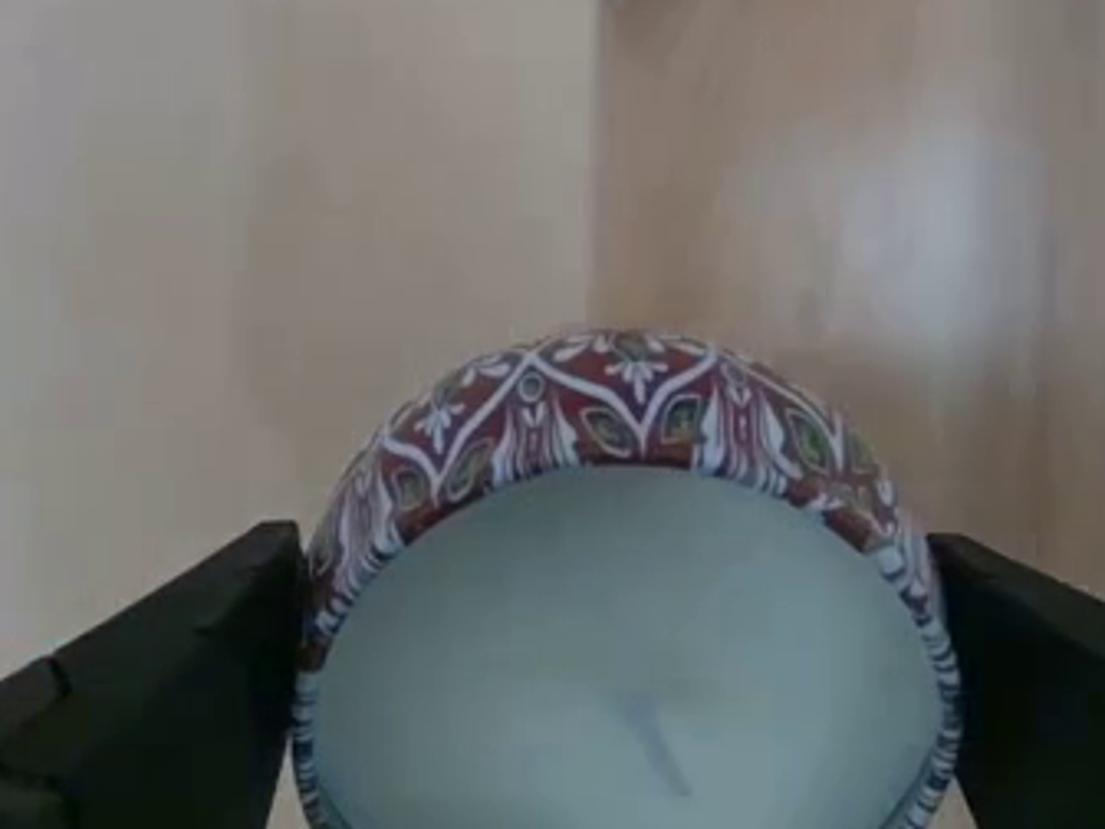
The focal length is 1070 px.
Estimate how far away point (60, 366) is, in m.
0.135
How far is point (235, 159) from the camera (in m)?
0.131
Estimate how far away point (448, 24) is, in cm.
12.8
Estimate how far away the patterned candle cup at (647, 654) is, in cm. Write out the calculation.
True span ≈ 5.6 cm
Endpoints: (304, 654), (952, 654)
Span in pixels = 952 - 304 = 648 px
Distance = focal length × true span / span in pixels = 1070 × 5.6 / 648 = 9.2 cm
